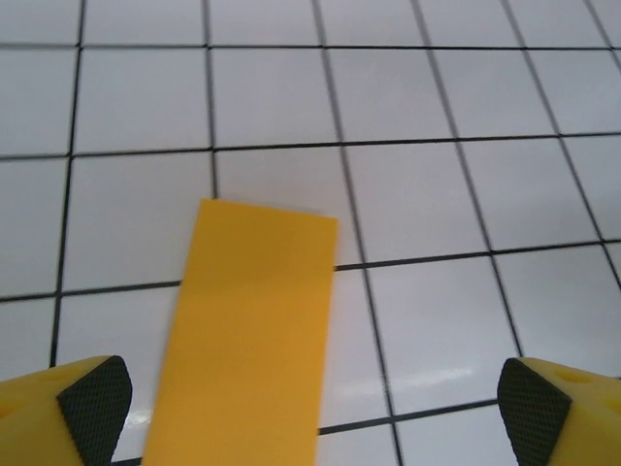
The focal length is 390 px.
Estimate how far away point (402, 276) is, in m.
0.272
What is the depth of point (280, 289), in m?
0.255
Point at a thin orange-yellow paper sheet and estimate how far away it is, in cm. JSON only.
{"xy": [238, 402], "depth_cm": 22.9}
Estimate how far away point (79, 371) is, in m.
0.082
